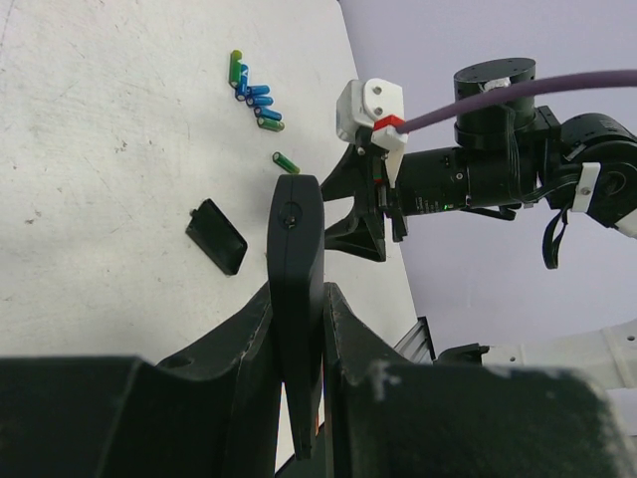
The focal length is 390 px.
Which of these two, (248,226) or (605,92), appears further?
(605,92)

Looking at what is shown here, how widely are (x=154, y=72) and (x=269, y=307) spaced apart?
269 mm

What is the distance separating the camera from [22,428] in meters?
0.031

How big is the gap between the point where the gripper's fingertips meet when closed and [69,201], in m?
0.157

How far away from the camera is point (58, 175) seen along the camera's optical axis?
21.7 cm

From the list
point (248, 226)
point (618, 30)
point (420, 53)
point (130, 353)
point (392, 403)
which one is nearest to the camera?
point (392, 403)

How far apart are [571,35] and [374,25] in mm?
380

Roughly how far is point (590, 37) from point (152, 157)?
0.777 meters

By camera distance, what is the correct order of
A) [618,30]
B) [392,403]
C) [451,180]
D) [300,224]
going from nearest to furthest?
[392,403], [300,224], [451,180], [618,30]

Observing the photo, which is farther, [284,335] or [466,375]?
[284,335]

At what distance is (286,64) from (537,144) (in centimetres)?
35.0

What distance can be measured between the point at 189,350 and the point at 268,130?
388mm

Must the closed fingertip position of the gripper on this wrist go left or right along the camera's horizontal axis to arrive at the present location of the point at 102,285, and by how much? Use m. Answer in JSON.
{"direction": "left", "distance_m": 0.119}

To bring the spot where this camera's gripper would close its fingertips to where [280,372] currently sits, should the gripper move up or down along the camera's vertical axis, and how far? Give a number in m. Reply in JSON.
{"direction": "down", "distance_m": 0.020}

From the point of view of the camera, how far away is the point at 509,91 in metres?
0.258

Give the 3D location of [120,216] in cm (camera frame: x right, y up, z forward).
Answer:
(-12.4, 1.7, 24.6)

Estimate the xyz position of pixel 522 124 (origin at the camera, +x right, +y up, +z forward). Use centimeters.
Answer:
(15.4, 8.9, 29.1)

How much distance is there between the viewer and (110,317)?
0.225 metres

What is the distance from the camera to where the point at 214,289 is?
30.6 cm

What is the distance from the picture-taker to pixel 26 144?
0.205 meters

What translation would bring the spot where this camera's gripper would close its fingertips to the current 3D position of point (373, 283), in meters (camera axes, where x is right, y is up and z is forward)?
(0.097, -0.047, 0.481)

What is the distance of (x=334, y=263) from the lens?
0.513m

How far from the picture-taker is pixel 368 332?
94 millimetres

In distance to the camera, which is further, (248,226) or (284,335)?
(248,226)

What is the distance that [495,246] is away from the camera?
0.763m

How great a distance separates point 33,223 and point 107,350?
0.257 ft

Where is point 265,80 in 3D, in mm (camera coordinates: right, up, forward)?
(-60, 193, 460)
